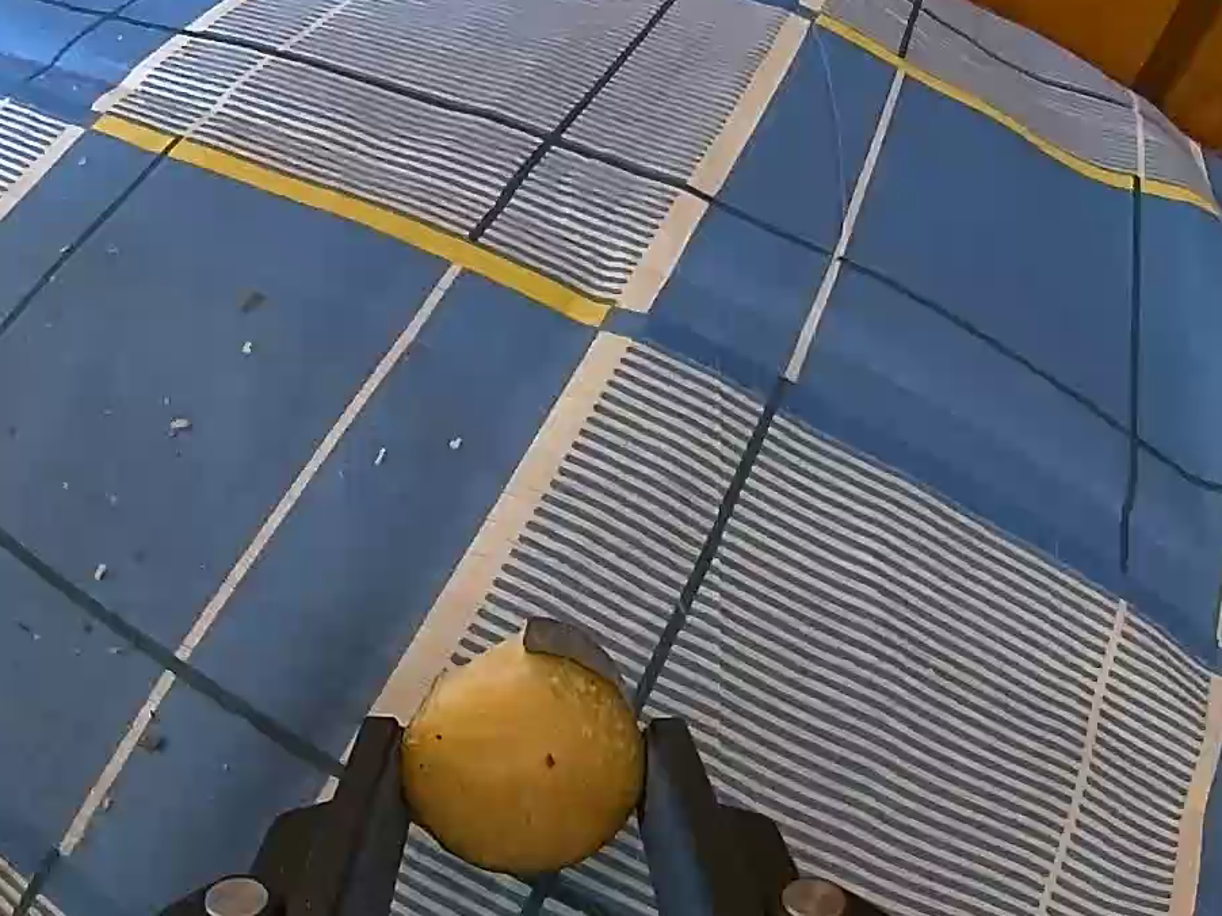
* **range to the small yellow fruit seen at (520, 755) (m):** 0.108
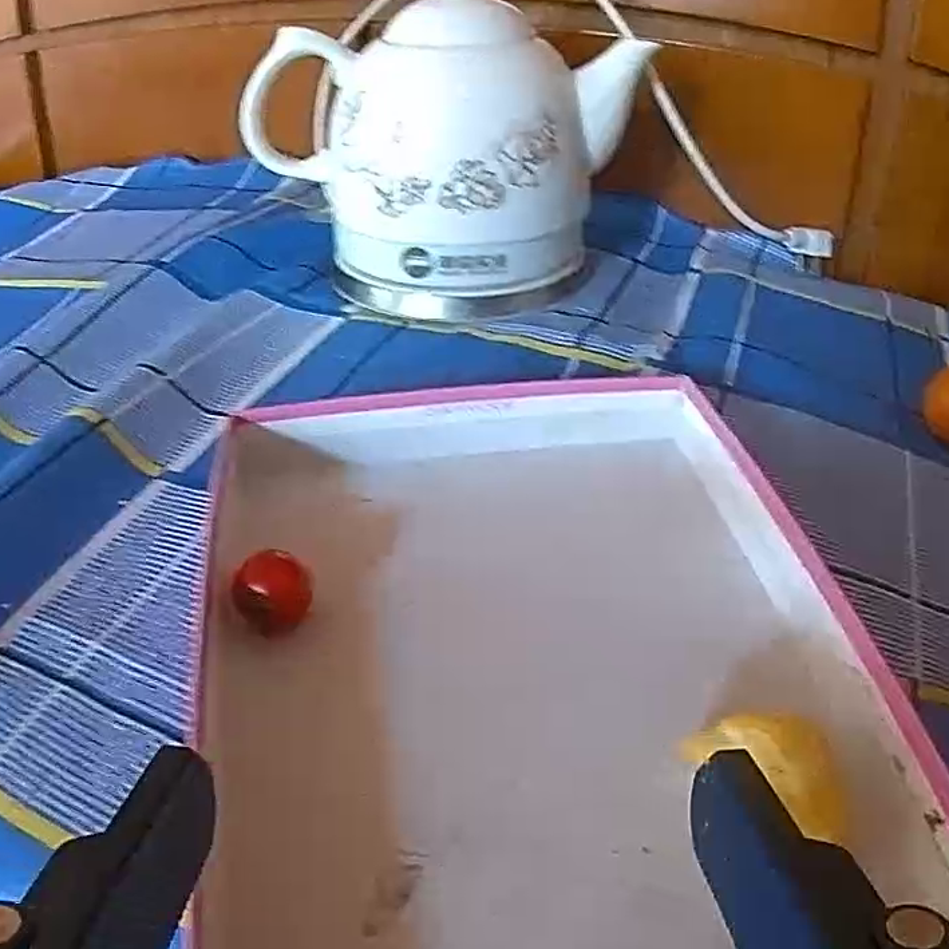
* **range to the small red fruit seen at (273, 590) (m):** 0.248
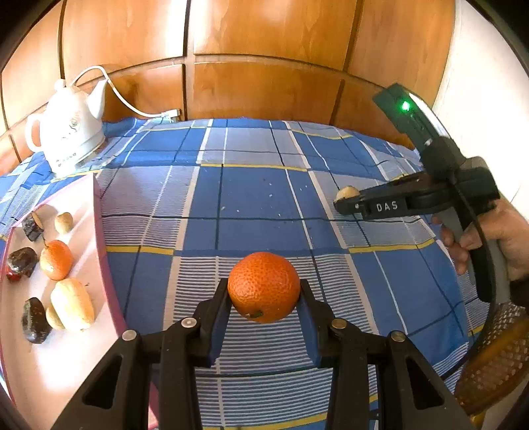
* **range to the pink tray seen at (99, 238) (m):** 0.148
